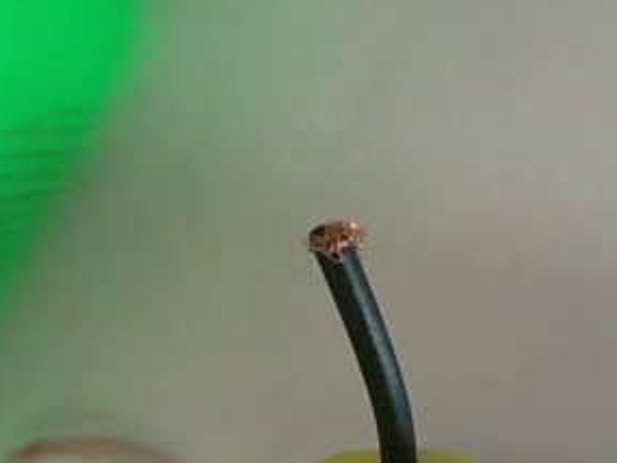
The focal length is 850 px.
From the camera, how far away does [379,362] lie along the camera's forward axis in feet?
0.259

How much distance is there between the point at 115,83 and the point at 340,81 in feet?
0.215

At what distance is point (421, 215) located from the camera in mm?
213

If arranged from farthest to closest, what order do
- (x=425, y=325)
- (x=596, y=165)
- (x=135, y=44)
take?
(x=135, y=44), (x=425, y=325), (x=596, y=165)

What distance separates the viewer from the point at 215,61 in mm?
235

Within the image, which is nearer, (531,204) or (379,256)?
(531,204)

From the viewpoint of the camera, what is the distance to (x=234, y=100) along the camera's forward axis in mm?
234

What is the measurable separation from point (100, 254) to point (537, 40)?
0.150 m

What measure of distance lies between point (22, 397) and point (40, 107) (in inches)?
5.22

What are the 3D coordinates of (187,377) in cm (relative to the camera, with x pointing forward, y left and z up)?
(26.3, 3.6, -4.4)

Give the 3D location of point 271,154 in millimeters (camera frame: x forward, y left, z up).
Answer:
(232, 10, 21)

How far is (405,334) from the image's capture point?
22.2cm

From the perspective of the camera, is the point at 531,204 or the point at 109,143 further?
the point at 109,143

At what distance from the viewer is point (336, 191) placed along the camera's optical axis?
0.735ft

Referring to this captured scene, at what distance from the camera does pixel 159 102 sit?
247 mm

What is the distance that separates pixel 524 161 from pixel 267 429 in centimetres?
11.1

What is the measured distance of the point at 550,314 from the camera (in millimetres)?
201

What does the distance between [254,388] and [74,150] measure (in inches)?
3.36

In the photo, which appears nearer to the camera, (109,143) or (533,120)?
(533,120)

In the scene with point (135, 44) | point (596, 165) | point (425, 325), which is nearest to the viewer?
point (596, 165)

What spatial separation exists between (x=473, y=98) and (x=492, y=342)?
0.061 metres

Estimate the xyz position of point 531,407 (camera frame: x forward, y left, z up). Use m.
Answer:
(0.208, -0.055, -0.044)

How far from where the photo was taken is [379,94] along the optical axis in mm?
212
